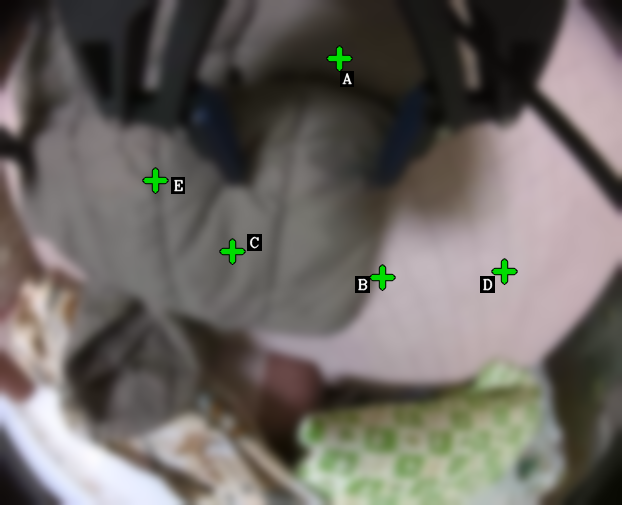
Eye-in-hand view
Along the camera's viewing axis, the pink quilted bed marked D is 18.7 cm out.
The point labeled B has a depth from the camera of 21.5 cm.
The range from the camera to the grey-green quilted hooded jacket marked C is 12.5 cm.
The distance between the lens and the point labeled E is 9.7 cm.
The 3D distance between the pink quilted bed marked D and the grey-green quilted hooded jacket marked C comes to 25.0 cm.
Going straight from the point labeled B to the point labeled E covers 19.6 cm.
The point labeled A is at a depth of 8.7 cm.
